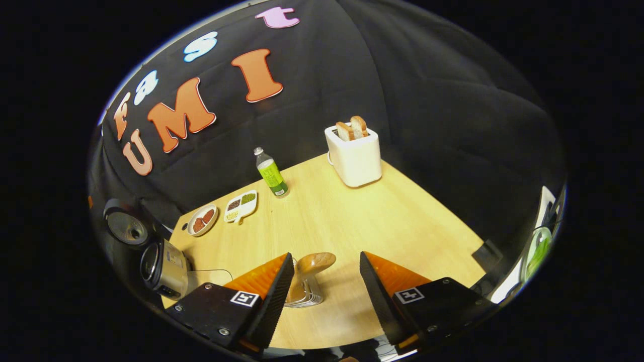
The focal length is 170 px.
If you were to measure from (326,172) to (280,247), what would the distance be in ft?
1.160

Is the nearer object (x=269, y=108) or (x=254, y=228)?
(x=254, y=228)

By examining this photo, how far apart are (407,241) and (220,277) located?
0.504 metres

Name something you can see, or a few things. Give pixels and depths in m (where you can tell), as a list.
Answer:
- white toaster (354,156): 0.401 m
- wooden table (383,221): 0.350 m
- green bottle (271,173): 0.500 m
- divided dish (240,204): 0.574 m
- wire chopstick holder (308,299)
- open rice cooker (166,269)

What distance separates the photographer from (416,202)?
356mm

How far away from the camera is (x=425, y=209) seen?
32.9 centimetres

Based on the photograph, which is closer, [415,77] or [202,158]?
[415,77]

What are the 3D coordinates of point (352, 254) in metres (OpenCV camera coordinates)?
(0.061, 0.168, 0.305)

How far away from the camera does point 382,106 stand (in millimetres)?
697

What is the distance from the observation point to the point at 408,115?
0.596 metres

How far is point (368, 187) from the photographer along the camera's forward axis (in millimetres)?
464

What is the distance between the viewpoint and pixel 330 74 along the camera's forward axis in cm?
55.3

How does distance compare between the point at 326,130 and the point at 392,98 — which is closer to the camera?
the point at 326,130

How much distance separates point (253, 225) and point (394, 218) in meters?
0.422

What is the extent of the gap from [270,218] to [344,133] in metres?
0.368

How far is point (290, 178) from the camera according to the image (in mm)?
653

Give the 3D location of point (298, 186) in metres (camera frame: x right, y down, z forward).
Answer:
(-0.093, 0.010, 0.581)

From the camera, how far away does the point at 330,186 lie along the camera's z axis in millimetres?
525
